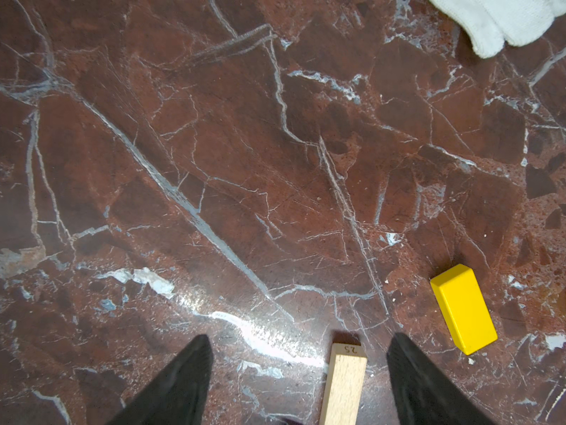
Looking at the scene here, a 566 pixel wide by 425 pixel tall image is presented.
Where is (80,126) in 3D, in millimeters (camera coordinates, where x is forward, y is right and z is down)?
(177, -140, -56)

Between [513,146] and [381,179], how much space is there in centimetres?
11.0

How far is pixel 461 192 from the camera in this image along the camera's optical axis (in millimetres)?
178

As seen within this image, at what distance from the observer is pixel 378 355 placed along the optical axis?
0.627 ft

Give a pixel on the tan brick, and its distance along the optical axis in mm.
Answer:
(345,386), 178 mm

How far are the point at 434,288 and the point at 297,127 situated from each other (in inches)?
6.25

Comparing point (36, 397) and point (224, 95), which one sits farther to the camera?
point (36, 397)

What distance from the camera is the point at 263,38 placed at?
170 millimetres

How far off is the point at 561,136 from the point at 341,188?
0.18 meters

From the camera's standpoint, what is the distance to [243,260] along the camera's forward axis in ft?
0.61

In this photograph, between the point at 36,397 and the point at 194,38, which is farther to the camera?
the point at 36,397

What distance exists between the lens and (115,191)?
18.1 centimetres

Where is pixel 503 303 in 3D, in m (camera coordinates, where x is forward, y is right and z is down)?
(0.186, 0.187, 0.072)

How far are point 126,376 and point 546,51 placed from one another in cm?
40.1

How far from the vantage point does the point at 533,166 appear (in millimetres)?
176

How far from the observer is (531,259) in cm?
18.3

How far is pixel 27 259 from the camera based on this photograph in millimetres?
186
